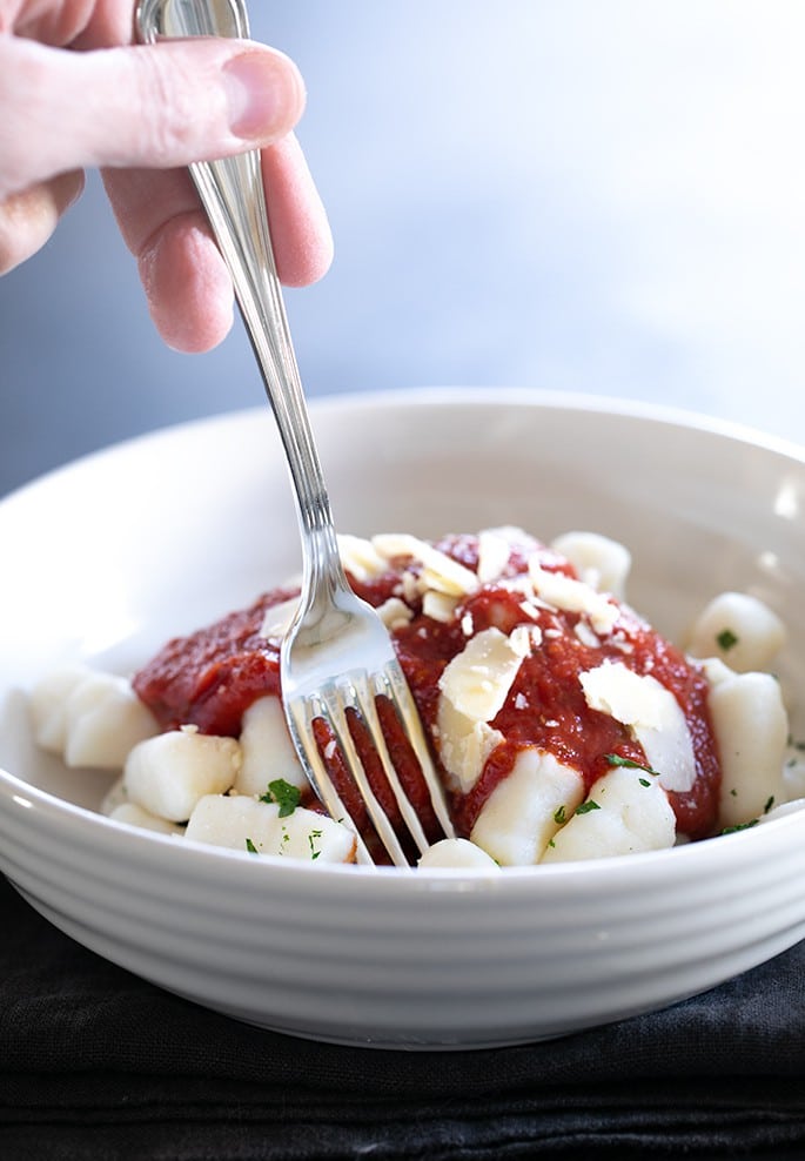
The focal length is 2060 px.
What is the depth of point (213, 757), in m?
0.431
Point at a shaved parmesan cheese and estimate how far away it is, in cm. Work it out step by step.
Location: (645, 719)
Endpoints: (599, 665), (695, 779)
Size in the image = √((695 - 599)² + (779 - 665)²) = 149 px
Actual size ≈ 3.1 cm
Depth = focal length × actual size / size in the image = 2060 × 3.1 / 149 = 42.9 cm
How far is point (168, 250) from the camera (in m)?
0.466
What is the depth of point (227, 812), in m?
0.407
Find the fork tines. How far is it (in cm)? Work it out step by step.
Location: (373, 763)
Endpoints: (335, 678), (415, 859)
Size in the image = √((415 - 335)² + (859 - 678)²) = 198 px
Actual size ≈ 4.1 cm
Depth = focal length × actual size / size in the image = 2060 × 4.1 / 198 = 42.7 cm
